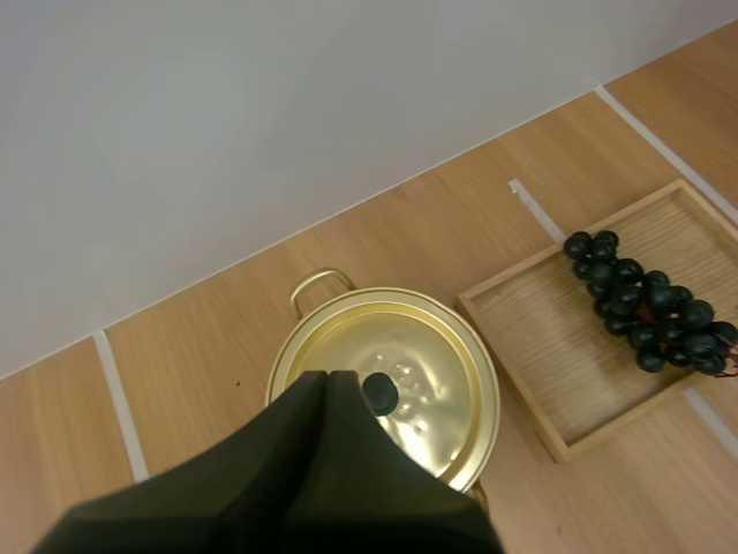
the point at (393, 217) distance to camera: 18.8 in
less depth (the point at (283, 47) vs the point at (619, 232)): the point at (283, 47)
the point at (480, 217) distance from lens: 18.5 in
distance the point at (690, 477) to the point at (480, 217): 11.3 in
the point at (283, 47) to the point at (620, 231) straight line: 13.9 in
